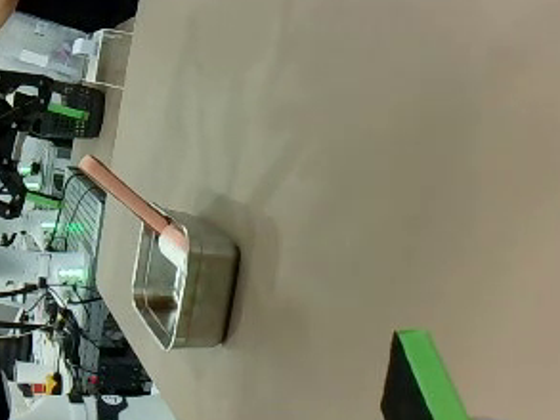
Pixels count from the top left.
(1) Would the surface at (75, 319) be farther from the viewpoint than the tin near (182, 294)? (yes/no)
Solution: yes
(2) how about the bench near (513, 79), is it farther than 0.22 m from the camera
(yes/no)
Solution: yes
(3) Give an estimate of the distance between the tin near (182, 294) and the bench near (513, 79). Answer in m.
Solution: Estimated: 0.374 m.
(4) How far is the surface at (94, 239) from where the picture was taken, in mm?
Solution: I'd say 2208 mm.
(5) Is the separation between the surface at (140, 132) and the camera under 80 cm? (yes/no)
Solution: no
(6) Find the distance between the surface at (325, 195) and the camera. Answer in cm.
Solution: I'd estimate 53.2 cm.
